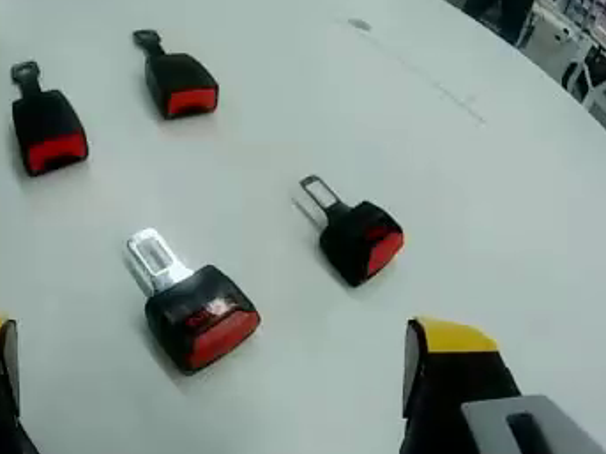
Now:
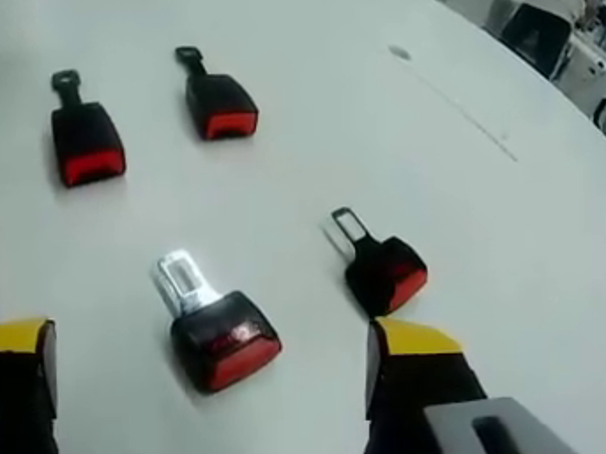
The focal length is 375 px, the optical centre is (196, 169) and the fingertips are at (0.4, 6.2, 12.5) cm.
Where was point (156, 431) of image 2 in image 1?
[140, 416]
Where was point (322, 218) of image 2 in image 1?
[291, 187]
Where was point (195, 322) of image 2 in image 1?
[169, 300]
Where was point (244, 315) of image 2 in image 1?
[218, 289]
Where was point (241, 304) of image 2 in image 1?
[214, 278]
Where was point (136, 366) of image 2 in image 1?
[113, 349]
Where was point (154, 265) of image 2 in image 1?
[123, 246]
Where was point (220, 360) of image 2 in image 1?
[198, 336]
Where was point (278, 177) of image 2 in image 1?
[242, 150]
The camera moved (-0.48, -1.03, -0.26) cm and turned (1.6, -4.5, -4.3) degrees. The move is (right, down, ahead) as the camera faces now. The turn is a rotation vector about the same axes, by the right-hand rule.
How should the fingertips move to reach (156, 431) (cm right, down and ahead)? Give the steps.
Same point in image 1: (140, 416)
Lens distortion: too large to triangulate
Depth ≈ 17.3 cm
Right of the camera ≈ -2.3 cm
Down from the camera ≈ 14.8 cm
Offset = (right, down, depth) - fingertips = (-2.3, 14.8, 17.3) - (0.4, 6.2, 12.5) = (-2.7, 8.6, 4.8) cm
Would the fingertips close on that exact spot? no
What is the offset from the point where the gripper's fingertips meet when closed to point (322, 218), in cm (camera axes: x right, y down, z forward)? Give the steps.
Same point in image 1: (291, 187)
Lens distortion: too large to triangulate
Depth ≈ 30.1 cm
Right of the camera ≈ 10.6 cm
Down from the camera ≈ 4.1 cm
Offset = (right, down, depth) - fingertips = (10.6, 4.1, 30.1) - (0.4, 6.2, 12.5) = (10.2, -2.1, 17.6) cm
Would the fingertips close on that exact spot? no
